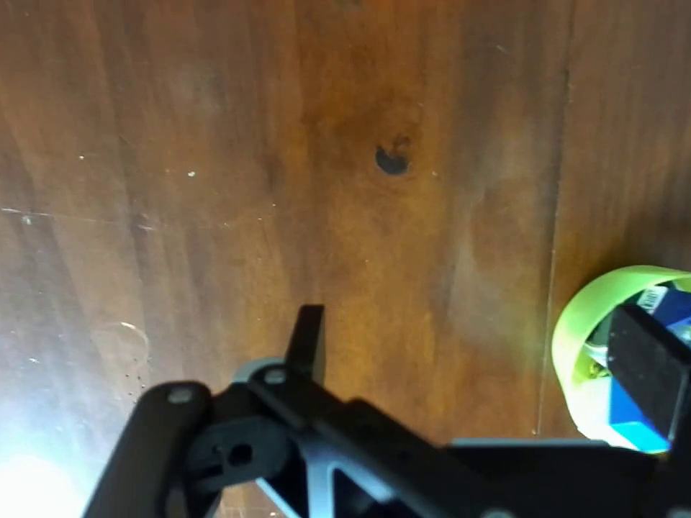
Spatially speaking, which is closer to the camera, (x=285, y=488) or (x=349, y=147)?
(x=285, y=488)

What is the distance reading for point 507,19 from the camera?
26.7cm

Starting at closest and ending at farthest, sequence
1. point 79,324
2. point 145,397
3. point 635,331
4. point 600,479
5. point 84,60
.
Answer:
point 600,479 → point 145,397 → point 635,331 → point 84,60 → point 79,324

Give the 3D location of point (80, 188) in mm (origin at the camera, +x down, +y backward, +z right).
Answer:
(-36, -279, -136)

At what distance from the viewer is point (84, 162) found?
0.27 m

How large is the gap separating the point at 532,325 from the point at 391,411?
10.7 centimetres

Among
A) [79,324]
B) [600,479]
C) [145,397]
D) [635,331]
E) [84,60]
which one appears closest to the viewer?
[600,479]

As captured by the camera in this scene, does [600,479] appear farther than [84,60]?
No

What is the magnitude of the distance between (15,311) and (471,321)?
0.26 m

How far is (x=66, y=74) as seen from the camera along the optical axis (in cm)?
26.0

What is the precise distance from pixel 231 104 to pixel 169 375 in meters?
0.16

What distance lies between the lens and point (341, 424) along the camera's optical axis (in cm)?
9.1

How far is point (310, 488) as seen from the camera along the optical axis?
0.10m

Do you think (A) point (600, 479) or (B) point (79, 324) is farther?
(B) point (79, 324)

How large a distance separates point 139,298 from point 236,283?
0.05 m

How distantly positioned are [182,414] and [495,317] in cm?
25.5

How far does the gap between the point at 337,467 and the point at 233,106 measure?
0.22m

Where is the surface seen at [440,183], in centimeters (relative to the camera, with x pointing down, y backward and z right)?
(-4.2, -29.3, 5.3)

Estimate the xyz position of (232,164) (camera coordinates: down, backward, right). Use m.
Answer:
(-0.050, -0.280, -0.059)

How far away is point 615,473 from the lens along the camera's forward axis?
0.09m

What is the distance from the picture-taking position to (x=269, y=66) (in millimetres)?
265

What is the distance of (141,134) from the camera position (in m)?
0.27

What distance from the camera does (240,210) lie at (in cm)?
28.9
